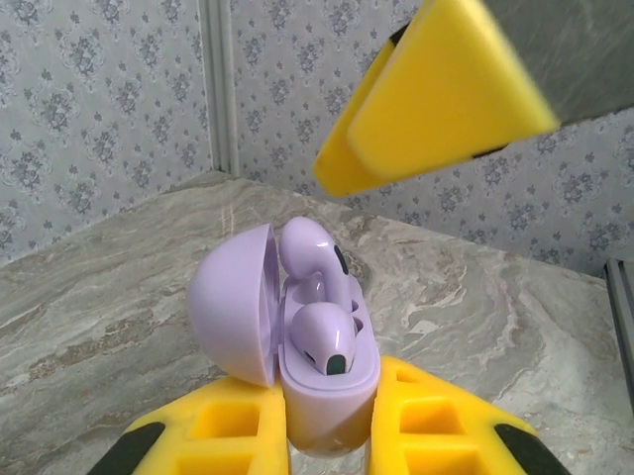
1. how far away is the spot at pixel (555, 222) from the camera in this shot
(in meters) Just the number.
0.583
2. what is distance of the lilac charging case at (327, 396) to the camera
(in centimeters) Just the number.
7.0
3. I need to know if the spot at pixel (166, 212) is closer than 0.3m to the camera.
no
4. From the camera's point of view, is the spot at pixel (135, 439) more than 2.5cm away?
yes
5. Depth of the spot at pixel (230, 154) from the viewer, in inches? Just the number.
32.7
